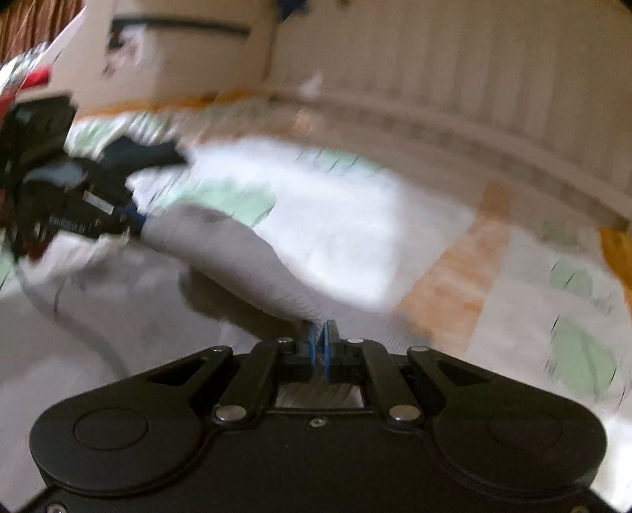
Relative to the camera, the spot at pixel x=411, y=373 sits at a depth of 3.2 in.
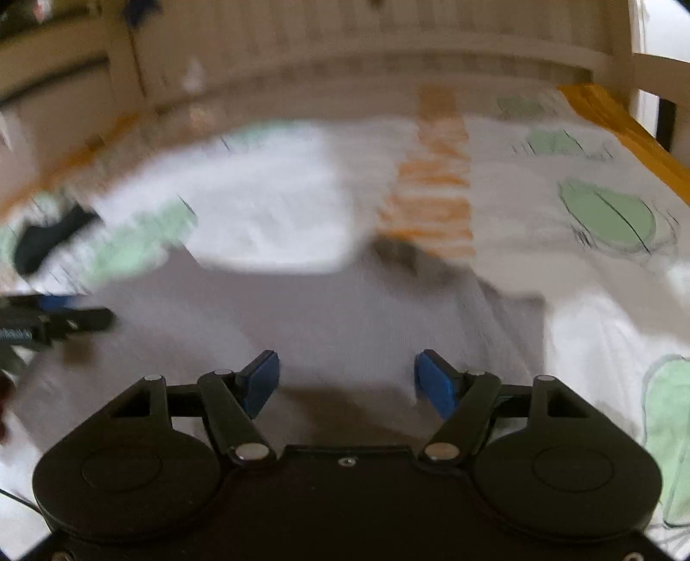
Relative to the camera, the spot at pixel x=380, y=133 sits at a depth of 21.5 in.
